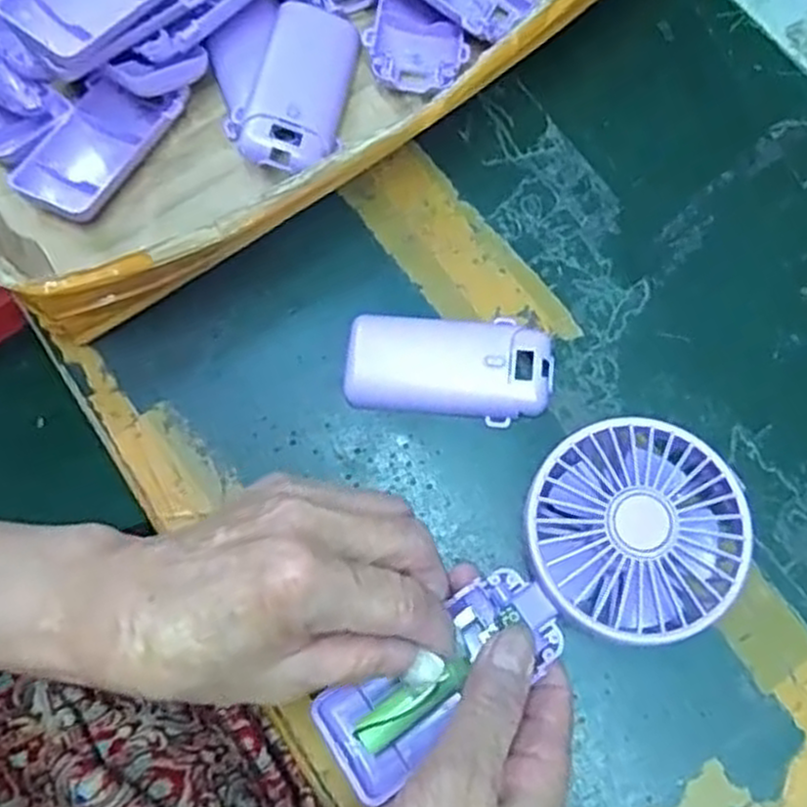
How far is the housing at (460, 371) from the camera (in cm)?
36.1
